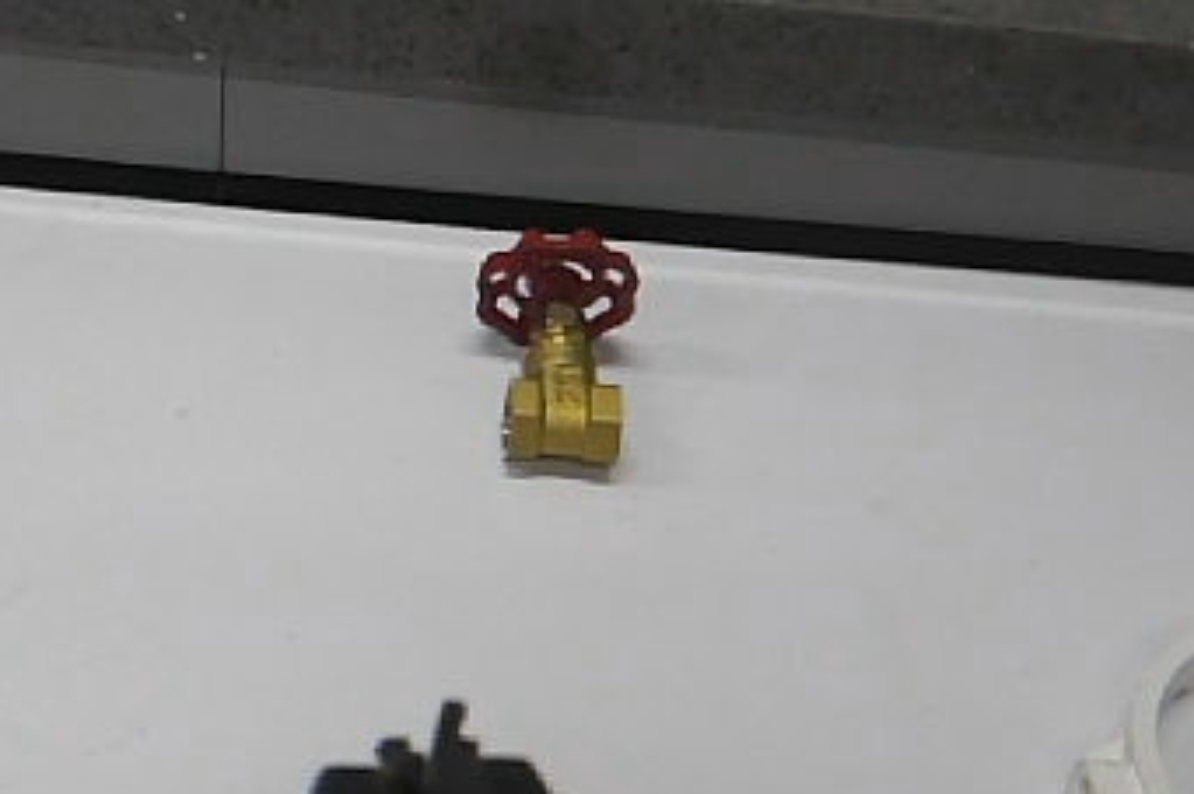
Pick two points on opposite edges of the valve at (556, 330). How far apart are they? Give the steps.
Real size ≈ 7.1 cm
Edge pixels: (556, 236), (556, 456)
Size in pixels = 456 - 236 = 220 px
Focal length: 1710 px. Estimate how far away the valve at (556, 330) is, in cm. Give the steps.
Depth = focal length × real size / size in pixels = 1710 × 7.1 / 220 = 55.2 cm
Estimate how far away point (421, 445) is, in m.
0.526
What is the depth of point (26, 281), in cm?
56.7
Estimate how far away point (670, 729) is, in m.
0.449
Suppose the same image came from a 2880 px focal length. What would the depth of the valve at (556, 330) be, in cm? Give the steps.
Depth = focal length × real size / size in pixels = 2880 × 7.1 / 220 = 92.9 cm
